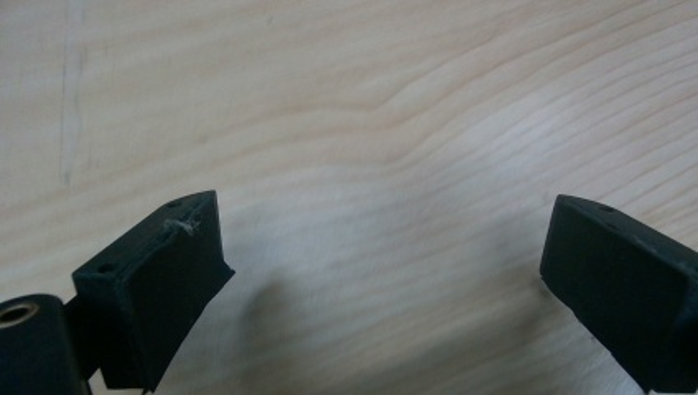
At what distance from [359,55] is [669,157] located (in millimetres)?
116

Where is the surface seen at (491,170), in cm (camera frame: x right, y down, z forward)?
(4.8, -0.9, 12.0)

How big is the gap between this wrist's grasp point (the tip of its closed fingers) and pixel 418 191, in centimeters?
1.8

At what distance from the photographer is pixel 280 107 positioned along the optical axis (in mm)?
142

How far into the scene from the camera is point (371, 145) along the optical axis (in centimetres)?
13.0

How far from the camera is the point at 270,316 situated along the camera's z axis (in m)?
0.106

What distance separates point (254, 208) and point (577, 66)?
0.432ft

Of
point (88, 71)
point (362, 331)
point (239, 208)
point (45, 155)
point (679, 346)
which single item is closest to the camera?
point (679, 346)

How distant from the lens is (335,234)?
11.6 centimetres

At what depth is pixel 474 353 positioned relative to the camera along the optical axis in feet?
0.312

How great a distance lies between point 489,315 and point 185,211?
84 millimetres

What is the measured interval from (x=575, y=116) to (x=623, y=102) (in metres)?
0.018

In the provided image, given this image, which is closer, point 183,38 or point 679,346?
point 679,346

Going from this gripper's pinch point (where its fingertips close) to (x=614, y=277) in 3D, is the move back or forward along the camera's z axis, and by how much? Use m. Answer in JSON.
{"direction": "back", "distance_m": 0.043}

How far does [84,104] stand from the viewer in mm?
156

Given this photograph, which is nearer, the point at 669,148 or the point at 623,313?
the point at 623,313

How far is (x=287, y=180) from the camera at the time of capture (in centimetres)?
12.7

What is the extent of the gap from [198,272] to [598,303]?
8.8 centimetres

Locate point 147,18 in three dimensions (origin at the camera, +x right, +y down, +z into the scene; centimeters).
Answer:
(-10.2, -9.1, 18.0)

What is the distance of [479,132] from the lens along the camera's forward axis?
0.127 m

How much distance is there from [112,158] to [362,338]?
0.118 m

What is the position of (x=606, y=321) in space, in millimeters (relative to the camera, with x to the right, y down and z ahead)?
(53, 25, 73)

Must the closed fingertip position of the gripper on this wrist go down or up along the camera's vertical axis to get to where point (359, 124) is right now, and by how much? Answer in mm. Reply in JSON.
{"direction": "up", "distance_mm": 35}

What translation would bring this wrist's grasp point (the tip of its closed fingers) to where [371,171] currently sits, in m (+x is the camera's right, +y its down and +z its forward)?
(-0.002, -0.016, 0.011)

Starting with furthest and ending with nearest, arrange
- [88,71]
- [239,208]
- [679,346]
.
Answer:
[88,71]
[239,208]
[679,346]

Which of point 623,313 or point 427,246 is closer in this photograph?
point 623,313

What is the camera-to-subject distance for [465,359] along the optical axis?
95 mm
